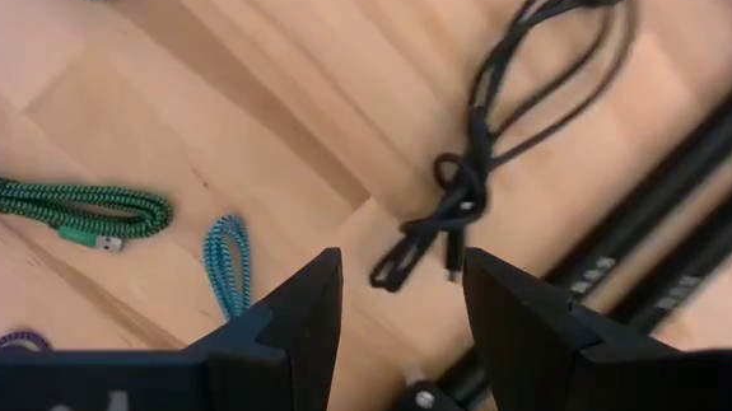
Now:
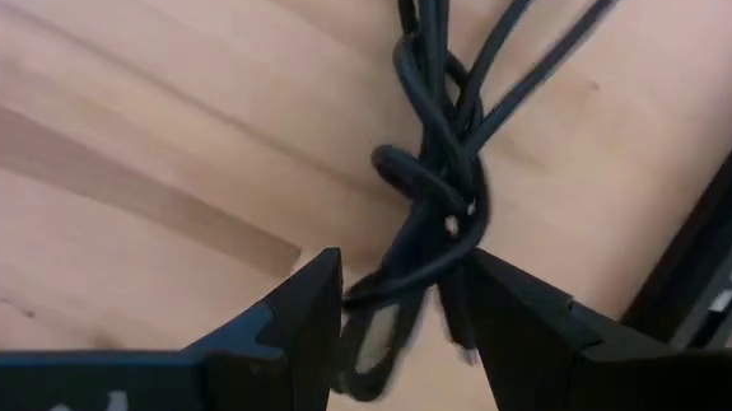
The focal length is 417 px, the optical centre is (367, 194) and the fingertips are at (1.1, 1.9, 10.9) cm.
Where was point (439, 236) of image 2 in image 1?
[461, 208]
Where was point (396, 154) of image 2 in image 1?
[445, 164]
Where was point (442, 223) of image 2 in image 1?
[460, 204]
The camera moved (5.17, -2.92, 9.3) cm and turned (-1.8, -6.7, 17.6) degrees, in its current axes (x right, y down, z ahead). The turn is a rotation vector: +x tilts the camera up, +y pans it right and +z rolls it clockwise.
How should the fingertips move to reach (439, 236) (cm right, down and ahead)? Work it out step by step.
In image 1: (461, 208)
Lens distortion: small
With the camera's turn undone = (461, 208) rotated by (1.8, 6.7, -17.6) degrees = (511, 158)
Parallax in y = 158 − 236 = -78 px
Pixels from centre = 158 − 194 = -36 px
Depth = (focal length × move down − pixels from centre × move ahead) / parallax = (417 × (-2.92) − (-36) × 9.3) / (-78) = (-1217.64 − (-334.8)) / (-78) = -882.84 / (-78) = 11.3 cm
Right of the camera = (x − centre x) × depth / focal length = (439 − 367) × 11.3 / 417 = 2.0 cm
Down from the camera = (y − centre y) × depth / focal length = (236 − 194) × 11.3 / 417 = 1.1 cm
Offset = (right, down, depth) − fingertips = (2.0, 1.1, 11.3) − (1.1, 1.9, 10.9) = (0.9, -0.8, 0.4) cm
Between the fingers? maybe
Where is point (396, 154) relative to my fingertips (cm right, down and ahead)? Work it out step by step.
In image 1: (445, 164)
Lens distortion: small
With the camera's turn undone = (445, 164) rotated by (1.8, 6.7, -17.6) degrees = (481, 119)
Parallax in x = 481 − 396 = 85 px
Pixels from centre = 481 − 367 = 114 px
Depth = (focal length × move right − pixels from centre × move ahead) / parallax = (417 × 5.17 − 114 × 9.3) / 85 = (2155.89 − 1060.2) / 85 = 1095.69 / 85 = 12.9 cm
Right of the camera = (x − centre x) × depth / focal length = (396 − 367) × 12.9 / 417 = 0.9 cm
Down from the camera = (y − centre y) × depth / focal length = (154 − 194) × 12.9 / 417 = -1.2 cm
Offset = (right, down, depth) − fingertips = (0.9, -1.2, 12.9) − (1.1, 1.9, 10.9) = (-0.2, -3.1, 2.0) cm
Between the fingers? no
